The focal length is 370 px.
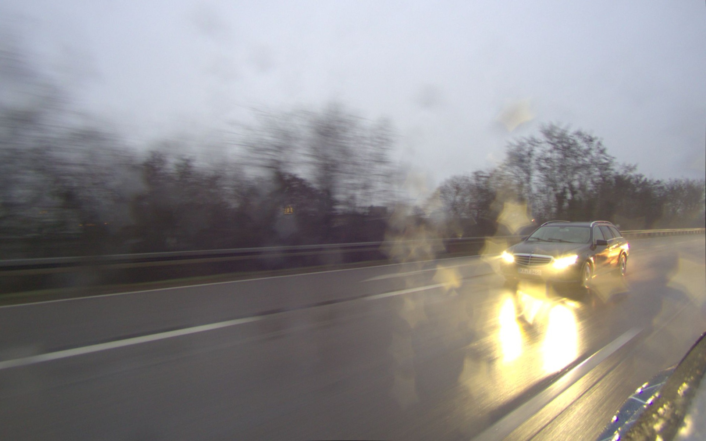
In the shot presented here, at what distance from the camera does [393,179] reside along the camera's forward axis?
771 inches

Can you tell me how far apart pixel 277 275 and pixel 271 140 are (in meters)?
5.93

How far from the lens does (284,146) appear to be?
1425cm

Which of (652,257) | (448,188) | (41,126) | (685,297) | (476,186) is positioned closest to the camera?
(685,297)

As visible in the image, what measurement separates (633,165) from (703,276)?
102 feet

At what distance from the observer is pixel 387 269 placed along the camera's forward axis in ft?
35.7

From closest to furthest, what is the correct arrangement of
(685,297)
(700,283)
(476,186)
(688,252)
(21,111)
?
(685,297), (700,283), (21,111), (688,252), (476,186)

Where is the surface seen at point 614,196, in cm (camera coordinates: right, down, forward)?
(2603, -192, 3563)

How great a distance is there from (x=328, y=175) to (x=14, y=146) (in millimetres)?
10447

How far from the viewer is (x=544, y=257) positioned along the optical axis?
830 centimetres

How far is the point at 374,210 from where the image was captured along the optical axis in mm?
18847

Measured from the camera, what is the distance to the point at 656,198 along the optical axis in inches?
1916

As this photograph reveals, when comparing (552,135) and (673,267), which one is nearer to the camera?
(673,267)

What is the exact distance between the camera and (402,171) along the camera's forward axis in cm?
1943

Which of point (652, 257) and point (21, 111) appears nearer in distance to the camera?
point (21, 111)

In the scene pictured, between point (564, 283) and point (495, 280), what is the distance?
4.82 feet

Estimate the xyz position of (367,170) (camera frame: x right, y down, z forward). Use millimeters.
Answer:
(924, -2160, 17824)

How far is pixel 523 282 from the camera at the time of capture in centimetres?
846

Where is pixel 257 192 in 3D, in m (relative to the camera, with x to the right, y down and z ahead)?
(-3.40, -0.87, 13.65)

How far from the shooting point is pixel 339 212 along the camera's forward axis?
17.5 metres

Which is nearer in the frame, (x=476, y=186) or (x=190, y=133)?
(x=190, y=133)

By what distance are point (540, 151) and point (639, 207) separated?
22021mm

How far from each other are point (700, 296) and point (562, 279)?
2384mm
